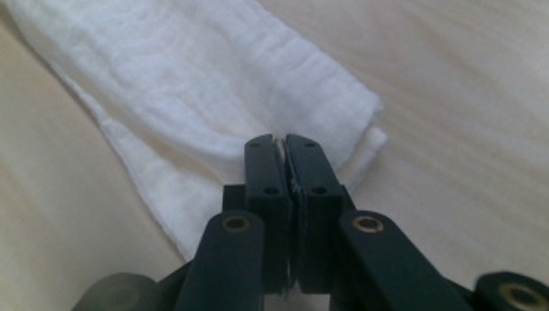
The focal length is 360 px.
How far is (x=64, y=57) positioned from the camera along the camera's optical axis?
5.36 inches

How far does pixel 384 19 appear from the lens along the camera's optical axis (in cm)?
15.1

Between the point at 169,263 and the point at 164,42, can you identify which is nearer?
the point at 169,263

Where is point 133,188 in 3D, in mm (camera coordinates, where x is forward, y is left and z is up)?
(114, 45, -10)

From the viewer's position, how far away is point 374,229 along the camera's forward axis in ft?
0.23

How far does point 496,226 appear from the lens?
115 mm

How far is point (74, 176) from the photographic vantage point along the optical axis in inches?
4.79

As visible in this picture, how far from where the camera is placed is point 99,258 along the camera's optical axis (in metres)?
0.11

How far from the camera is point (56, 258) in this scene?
0.11 m

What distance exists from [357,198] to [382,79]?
0.171 feet

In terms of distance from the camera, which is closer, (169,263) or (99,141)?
(169,263)

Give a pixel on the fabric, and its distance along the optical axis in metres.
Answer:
(273, 106), 0.114 metres

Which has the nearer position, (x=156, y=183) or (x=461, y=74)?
(x=156, y=183)

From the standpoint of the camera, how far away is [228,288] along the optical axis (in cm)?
5.5

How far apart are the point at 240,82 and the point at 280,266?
0.07m

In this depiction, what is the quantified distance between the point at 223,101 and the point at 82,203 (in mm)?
58

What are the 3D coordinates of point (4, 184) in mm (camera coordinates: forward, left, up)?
(120, 95, -10)

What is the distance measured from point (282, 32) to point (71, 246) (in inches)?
3.98
